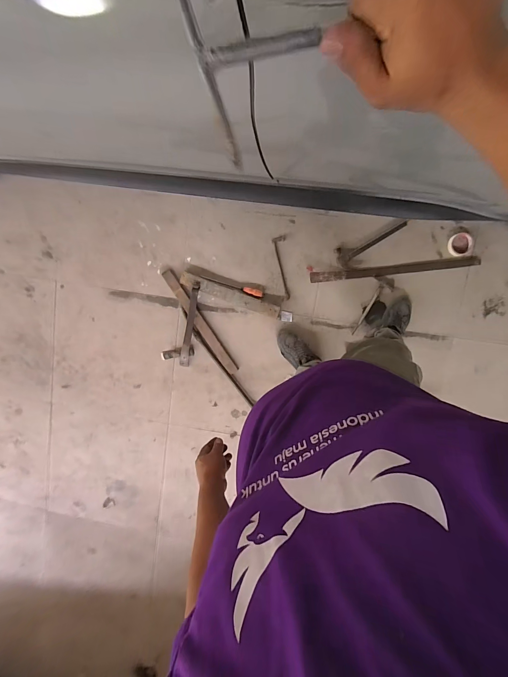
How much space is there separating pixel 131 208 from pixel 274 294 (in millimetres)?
731

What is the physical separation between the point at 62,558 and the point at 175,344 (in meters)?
1.232

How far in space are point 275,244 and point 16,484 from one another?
1687 millimetres

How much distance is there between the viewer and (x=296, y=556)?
0.765 feet

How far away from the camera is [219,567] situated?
280 millimetres

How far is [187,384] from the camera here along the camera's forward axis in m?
1.379

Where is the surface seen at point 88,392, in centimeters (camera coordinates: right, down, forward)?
(-80.2, 26.0, 143.9)

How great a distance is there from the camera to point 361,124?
1.054 m

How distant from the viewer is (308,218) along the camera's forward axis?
1247mm

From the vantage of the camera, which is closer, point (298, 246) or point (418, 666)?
point (418, 666)

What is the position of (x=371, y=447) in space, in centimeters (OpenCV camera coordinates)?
(10.7, 9.9, 27.1)

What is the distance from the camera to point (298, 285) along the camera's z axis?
1.289m

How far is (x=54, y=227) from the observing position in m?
1.359

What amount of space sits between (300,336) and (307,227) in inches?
18.38

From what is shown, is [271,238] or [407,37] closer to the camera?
[407,37]

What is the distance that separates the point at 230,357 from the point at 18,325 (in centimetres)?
101.3

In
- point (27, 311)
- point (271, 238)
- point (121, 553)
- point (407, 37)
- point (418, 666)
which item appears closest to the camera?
point (418, 666)

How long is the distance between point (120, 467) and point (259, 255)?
1183 mm

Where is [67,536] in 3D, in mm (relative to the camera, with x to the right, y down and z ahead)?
(-919, 977, 1472)

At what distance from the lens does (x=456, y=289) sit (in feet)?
4.117

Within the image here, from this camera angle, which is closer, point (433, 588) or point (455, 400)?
point (433, 588)

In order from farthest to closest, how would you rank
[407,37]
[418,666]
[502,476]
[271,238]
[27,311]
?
1. [27,311]
2. [271,238]
3. [407,37]
4. [502,476]
5. [418,666]

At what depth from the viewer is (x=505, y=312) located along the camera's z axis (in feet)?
3.931
